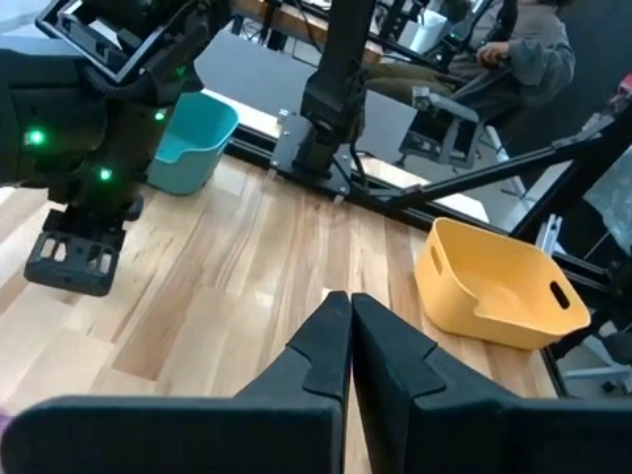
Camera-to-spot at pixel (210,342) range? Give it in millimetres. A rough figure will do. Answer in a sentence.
In this image, the depth of the spot at pixel (210,342) is roughly 394 mm.
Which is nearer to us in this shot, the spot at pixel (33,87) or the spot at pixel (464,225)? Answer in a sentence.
Of the spot at pixel (33,87) and the spot at pixel (464,225), the camera is closer to the spot at pixel (33,87).
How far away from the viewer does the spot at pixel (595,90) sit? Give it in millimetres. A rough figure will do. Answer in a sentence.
The spot at pixel (595,90) appears at a camera distance of 2840 mm.
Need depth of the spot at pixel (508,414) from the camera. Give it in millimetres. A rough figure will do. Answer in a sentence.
The picture puts the spot at pixel (508,414) at a depth of 37 mm.
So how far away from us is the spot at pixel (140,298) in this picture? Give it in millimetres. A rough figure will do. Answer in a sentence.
Measured from the camera, the spot at pixel (140,298) is 401 mm away.
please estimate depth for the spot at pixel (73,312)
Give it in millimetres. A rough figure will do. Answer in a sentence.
From the look of it, the spot at pixel (73,312) is 364 mm from the camera.
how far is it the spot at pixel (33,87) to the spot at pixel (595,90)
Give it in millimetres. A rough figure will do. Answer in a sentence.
The real-world distance between the spot at pixel (33,87) and the spot at pixel (595,90) is approximately 3430 mm.
